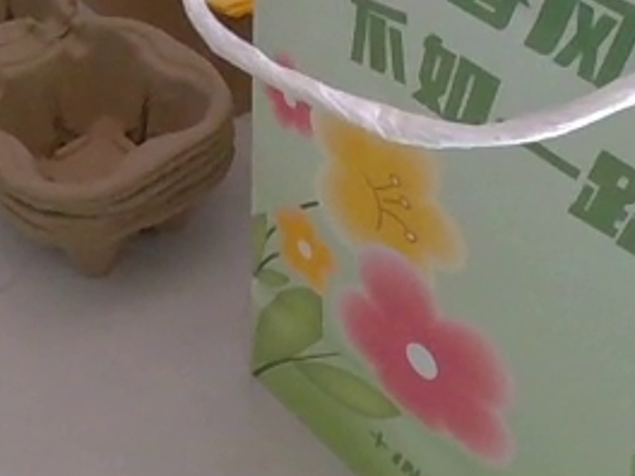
**Question:** Farther one, the surface at (205, 424) or the surface at (612, 438)?
**Answer:** The surface at (205, 424), by depth.

**Question:** Assess if the surface at (527, 191) is at a larger distance from the camera than the surface at (162, 256). Return a boolean.
**Answer:** false

**Question:** How far would I have to move to get from the surface at (542, 231) to the surface at (600, 426) in a straight line? Measure in mm.
**Answer:** I'd say 53mm.

**Question:** Need depth of the surface at (600, 426) from the camera. Measure in mm.
**Answer:** The surface at (600, 426) sits about 234mm away.

